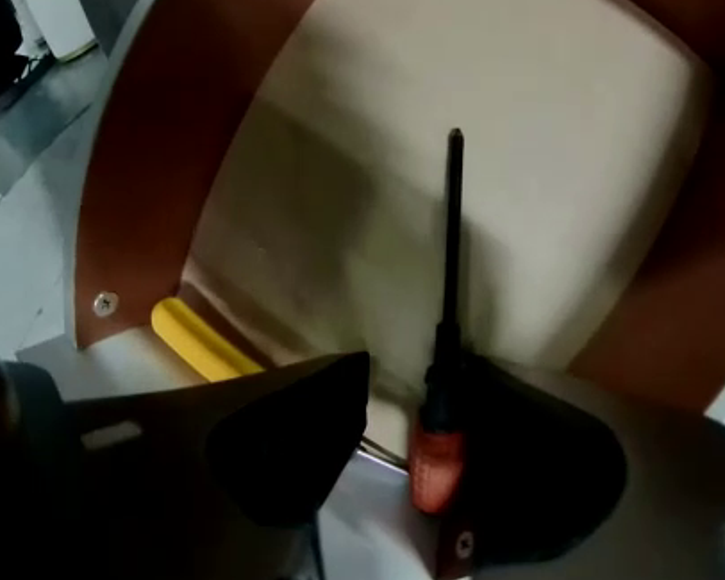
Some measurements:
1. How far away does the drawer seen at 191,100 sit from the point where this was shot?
7.7 cm
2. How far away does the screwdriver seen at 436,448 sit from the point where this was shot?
11.2 cm
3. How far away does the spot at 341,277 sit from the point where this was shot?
10.8 cm
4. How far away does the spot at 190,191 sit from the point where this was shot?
10.6 cm
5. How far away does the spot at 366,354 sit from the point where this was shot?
11.3 cm
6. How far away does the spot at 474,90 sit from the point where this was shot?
7.2 cm
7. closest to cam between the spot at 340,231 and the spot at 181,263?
the spot at 340,231
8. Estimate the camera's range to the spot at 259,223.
11.2 cm
